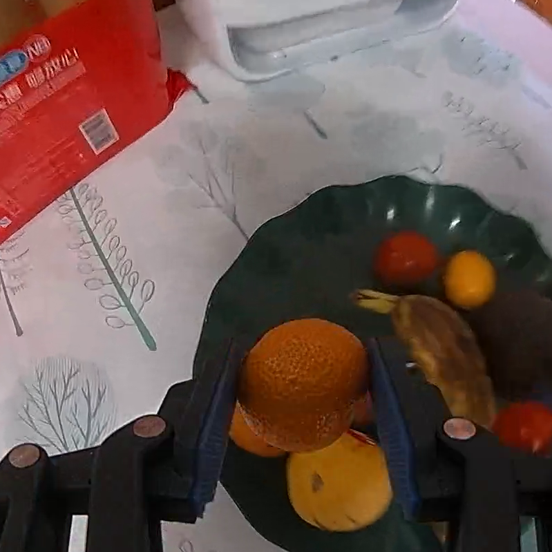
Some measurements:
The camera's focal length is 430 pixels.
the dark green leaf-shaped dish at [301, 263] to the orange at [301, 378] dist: 6.1 inches
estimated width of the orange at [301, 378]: 1.2 inches
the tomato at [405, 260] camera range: 9.5 inches
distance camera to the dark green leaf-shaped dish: 10.0 inches
